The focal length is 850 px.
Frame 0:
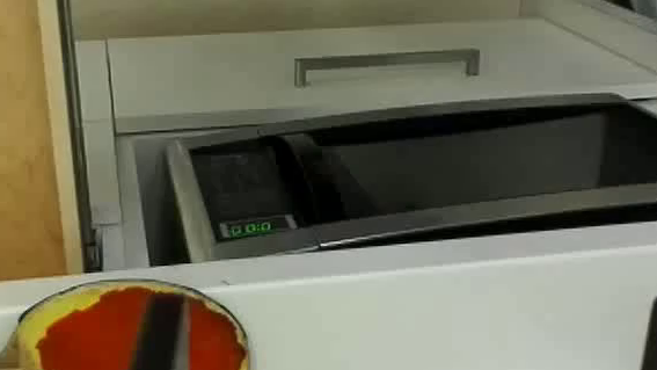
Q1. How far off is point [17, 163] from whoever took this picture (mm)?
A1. 662 mm

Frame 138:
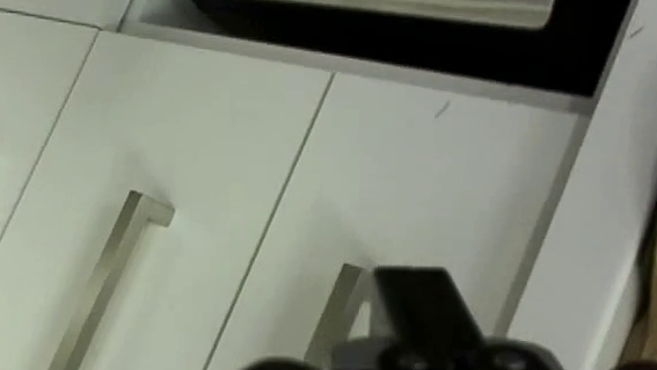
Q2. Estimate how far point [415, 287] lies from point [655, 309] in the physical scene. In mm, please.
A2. 257 mm

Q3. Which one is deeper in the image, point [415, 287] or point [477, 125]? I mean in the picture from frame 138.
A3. point [477, 125]

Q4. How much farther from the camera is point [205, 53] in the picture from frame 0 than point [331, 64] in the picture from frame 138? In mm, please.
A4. 632 mm

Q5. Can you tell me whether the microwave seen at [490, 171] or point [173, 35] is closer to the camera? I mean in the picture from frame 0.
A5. the microwave seen at [490, 171]

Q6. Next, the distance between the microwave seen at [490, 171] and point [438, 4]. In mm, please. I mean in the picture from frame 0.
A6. 665 mm

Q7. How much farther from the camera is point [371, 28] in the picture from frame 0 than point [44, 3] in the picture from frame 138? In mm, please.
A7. 627 mm

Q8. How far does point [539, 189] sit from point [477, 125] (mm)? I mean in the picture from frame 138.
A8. 55 mm

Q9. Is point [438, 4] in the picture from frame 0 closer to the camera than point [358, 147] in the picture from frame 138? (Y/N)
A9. N

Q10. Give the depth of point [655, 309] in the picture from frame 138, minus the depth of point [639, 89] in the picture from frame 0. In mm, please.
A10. -716 mm

